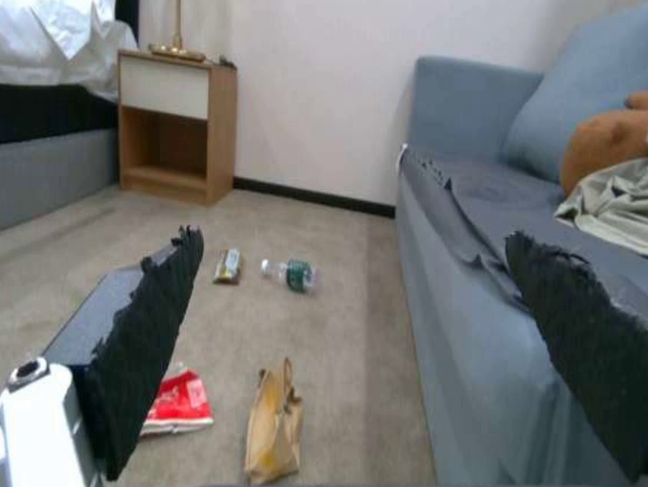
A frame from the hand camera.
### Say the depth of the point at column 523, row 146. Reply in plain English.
The point at column 523, row 146 sits 132.3 centimeters from the camera.

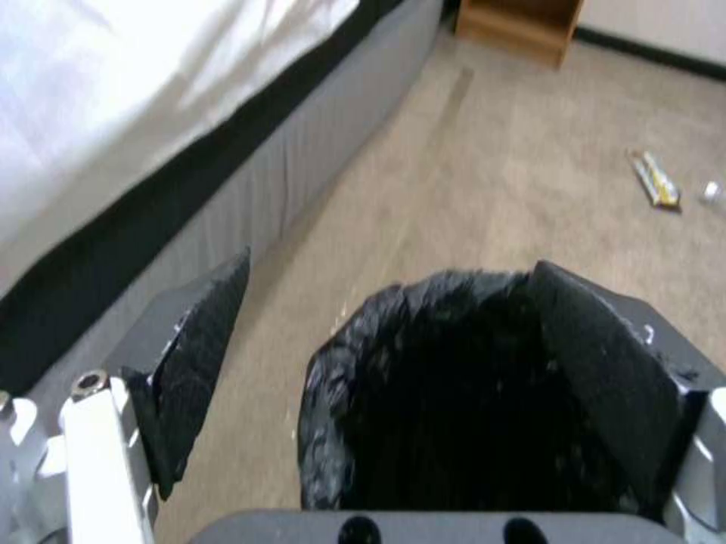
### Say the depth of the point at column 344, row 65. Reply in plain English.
The point at column 344, row 65 sits 72.2 centimeters from the camera.

